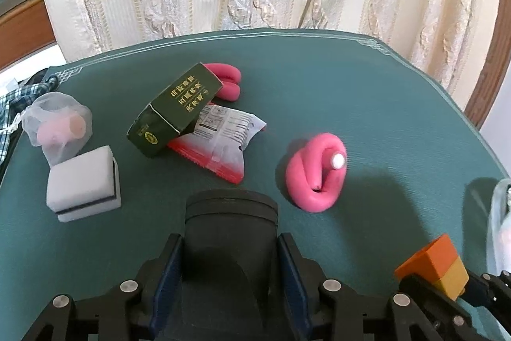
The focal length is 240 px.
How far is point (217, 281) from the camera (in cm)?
9.6
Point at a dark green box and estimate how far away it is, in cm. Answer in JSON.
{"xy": [172, 111], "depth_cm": 16.4}
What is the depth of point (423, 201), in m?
0.18
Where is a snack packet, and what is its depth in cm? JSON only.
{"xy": [226, 139], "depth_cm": 19.3}
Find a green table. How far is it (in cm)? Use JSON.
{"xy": [369, 103], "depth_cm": 27.6}
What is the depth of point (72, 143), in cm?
20.0
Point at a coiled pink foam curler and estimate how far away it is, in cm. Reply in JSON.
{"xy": [317, 170], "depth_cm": 17.7}
